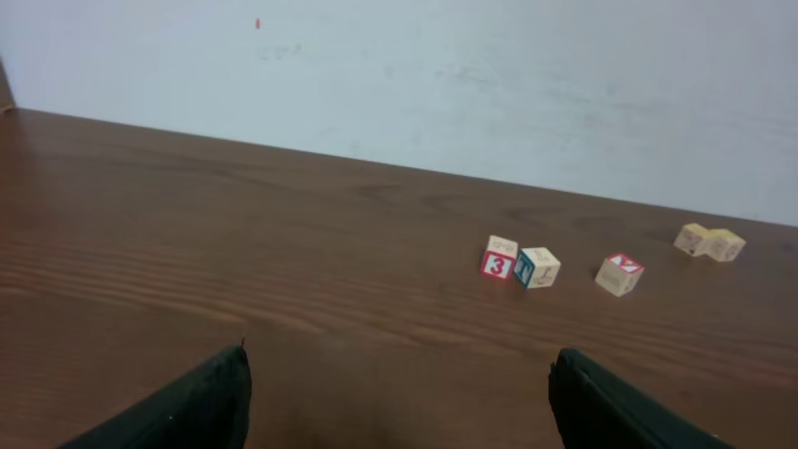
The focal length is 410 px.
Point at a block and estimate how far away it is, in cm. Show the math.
Location: (536, 266)
Edges: (515, 269), (560, 266)
Apparent size = sqrt((560 - 515)^2 + (269 - 266)^2) = 45 px
True size ≈ 4.3 cm
Depth = focal length * true size / apparent size = 410 * 4.3 / 45 = 39.2 cm
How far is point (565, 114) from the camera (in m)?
0.562
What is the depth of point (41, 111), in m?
0.586
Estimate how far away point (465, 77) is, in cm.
54.1
